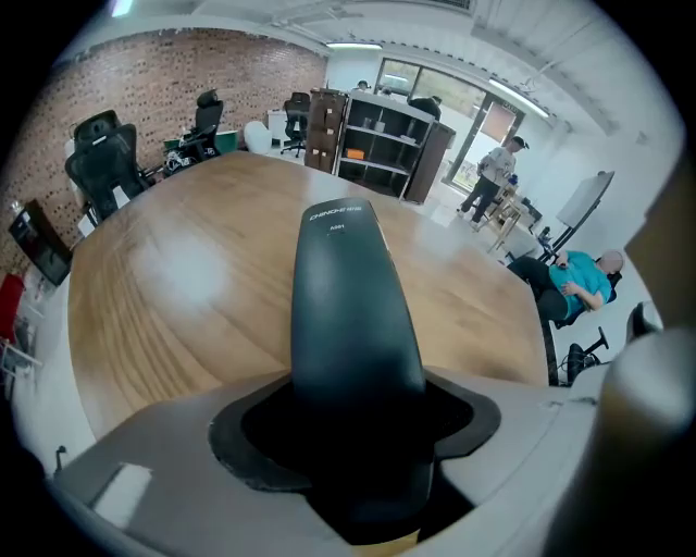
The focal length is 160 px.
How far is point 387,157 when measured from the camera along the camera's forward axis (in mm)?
1447

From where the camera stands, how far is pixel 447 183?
3061 millimetres

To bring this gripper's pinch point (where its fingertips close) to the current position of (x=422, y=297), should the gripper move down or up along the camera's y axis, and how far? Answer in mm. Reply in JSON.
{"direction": "up", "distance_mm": 35}

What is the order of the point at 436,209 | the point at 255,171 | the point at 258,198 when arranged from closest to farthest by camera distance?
the point at 258,198
the point at 255,171
the point at 436,209

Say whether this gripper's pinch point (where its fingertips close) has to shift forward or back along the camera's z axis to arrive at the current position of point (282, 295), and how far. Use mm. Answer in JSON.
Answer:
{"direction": "forward", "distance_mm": 22}

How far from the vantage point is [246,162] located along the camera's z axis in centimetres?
30.5

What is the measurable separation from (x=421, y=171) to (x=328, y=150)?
2.706 feet

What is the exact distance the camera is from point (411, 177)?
1330 mm

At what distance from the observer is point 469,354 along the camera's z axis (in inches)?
5.18

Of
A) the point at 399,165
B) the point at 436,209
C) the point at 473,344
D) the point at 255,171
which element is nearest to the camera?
the point at 473,344

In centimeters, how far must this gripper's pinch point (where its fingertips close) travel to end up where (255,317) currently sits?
8.6

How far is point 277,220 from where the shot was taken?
0.620 feet

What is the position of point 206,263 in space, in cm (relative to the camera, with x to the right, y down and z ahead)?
(-14.5, -1.6, 13.3)

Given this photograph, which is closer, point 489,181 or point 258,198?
point 258,198

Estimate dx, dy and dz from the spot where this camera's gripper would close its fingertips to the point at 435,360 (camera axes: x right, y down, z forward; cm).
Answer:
(6.4, 1.6, 1.3)

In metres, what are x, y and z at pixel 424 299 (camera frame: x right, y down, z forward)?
(0.076, 0.021, 0.160)

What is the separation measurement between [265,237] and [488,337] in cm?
27.5

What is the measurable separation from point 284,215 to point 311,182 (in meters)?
0.124

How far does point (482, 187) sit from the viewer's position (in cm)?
170.8

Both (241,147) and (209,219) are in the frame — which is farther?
(241,147)

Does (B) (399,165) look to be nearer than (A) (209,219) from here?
No

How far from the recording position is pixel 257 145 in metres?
2.036

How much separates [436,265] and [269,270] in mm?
195

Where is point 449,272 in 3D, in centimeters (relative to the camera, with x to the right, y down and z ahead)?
(12.9, -1.0, 19.6)

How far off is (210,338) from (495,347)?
0.894ft

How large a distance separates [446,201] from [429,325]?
297.0 centimetres

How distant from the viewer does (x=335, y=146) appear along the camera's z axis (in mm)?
1061
